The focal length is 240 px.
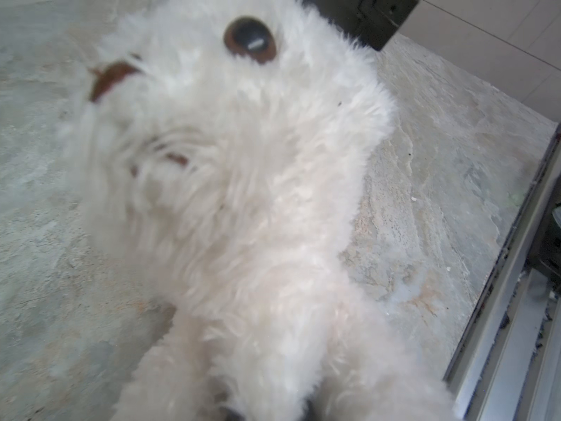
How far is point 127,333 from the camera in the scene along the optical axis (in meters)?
0.165

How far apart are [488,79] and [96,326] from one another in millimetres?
771

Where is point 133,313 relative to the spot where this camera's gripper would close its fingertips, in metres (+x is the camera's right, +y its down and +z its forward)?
(-0.109, 0.018, 0.082)

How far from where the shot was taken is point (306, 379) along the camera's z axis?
0.210 ft

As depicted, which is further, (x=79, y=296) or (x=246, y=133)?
(x=79, y=296)

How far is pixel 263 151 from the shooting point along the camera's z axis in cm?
6.4

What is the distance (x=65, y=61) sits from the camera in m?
0.313

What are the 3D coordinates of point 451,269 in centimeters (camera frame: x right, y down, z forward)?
(17.6, 5.8, 25.0)

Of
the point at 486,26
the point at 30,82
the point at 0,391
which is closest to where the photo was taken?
the point at 0,391

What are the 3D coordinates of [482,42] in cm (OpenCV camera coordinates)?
(41.3, -32.1, 52.6)

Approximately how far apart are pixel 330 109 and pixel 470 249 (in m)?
0.281

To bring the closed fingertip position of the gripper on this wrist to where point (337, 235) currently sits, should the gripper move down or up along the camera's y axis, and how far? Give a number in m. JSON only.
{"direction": "up", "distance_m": 0.047}

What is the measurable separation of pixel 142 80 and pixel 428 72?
0.572m

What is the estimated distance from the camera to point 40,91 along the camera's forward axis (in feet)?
0.910

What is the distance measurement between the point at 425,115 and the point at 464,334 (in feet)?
1.023

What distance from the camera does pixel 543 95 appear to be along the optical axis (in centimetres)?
50.1

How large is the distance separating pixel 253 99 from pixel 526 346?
316 millimetres

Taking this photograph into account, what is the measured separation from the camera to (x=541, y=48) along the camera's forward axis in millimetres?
479

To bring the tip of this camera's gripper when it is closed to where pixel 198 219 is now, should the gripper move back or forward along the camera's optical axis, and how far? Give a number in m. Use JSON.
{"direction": "back", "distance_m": 0.035}

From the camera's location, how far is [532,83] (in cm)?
50.4

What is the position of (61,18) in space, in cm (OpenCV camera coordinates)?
(-34.2, -27.9, 36.6)

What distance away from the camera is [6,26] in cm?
33.3

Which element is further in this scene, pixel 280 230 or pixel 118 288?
pixel 118 288

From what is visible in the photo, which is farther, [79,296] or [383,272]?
[383,272]

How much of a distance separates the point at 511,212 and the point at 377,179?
0.584 ft

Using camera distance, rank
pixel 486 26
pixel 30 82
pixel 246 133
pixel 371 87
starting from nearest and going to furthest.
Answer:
1. pixel 246 133
2. pixel 371 87
3. pixel 30 82
4. pixel 486 26

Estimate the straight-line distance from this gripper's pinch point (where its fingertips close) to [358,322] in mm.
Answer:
38
